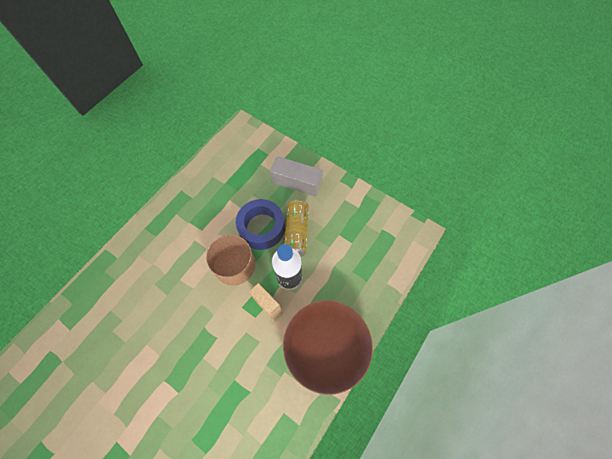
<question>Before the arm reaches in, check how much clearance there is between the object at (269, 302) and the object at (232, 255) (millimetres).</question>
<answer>52</answer>
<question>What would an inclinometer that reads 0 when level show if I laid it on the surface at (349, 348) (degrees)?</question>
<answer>0</answer>
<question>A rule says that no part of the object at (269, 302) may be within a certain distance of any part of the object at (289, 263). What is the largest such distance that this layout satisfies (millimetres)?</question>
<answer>40</answer>
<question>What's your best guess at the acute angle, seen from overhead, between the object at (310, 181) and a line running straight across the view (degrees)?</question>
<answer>20</answer>
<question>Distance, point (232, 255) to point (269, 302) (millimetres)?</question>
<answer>198</answer>
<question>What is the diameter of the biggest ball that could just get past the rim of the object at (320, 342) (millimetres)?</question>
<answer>175</answer>
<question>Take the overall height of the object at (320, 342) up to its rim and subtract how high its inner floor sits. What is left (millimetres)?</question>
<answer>80</answer>
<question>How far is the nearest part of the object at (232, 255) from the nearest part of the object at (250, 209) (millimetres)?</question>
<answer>7</answer>
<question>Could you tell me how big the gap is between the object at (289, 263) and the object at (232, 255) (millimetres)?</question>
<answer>57</answer>
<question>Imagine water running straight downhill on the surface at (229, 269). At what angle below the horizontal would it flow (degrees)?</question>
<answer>0</answer>
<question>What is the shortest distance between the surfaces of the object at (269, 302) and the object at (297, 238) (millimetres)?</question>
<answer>103</answer>
